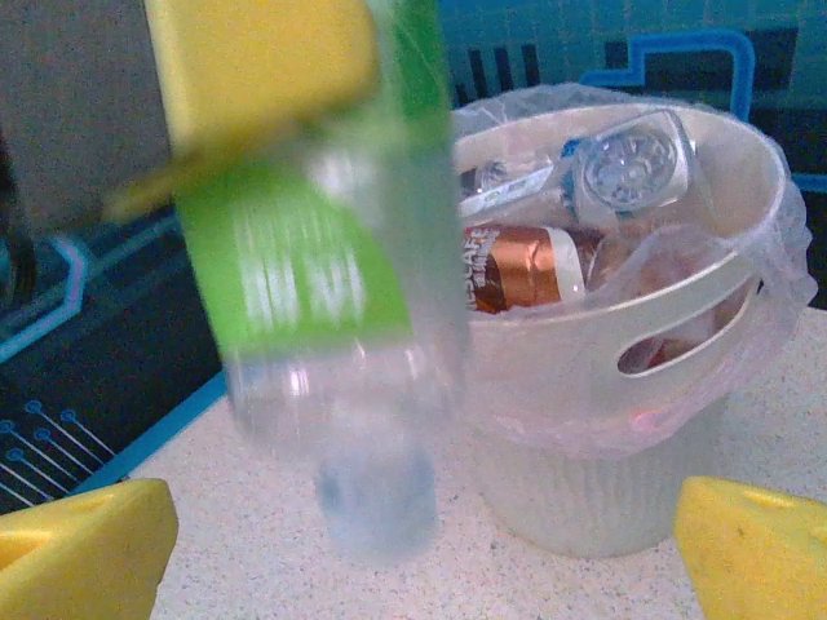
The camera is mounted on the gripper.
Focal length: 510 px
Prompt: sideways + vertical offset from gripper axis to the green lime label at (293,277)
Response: Left by 2.6 cm and up by 3.3 cm

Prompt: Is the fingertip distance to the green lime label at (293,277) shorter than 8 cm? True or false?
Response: True

